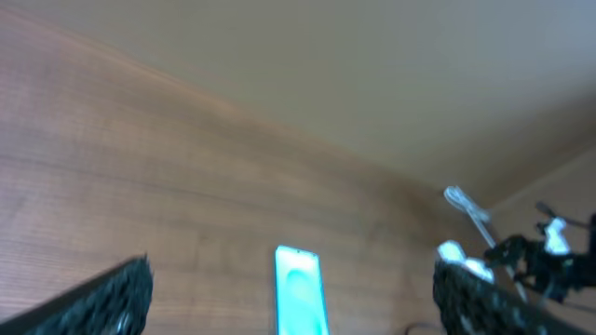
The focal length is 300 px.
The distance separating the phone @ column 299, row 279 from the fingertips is 31 centimeters.
